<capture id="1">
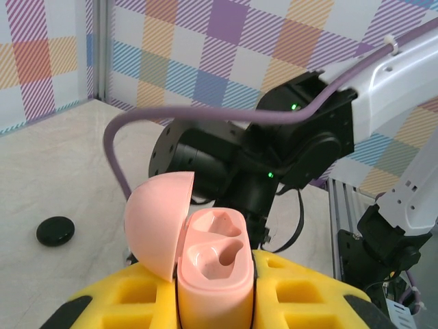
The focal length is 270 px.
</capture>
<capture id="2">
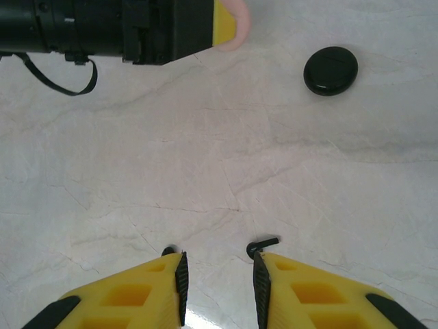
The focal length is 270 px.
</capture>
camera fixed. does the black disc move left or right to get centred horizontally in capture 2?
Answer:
left
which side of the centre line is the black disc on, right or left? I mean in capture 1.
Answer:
left
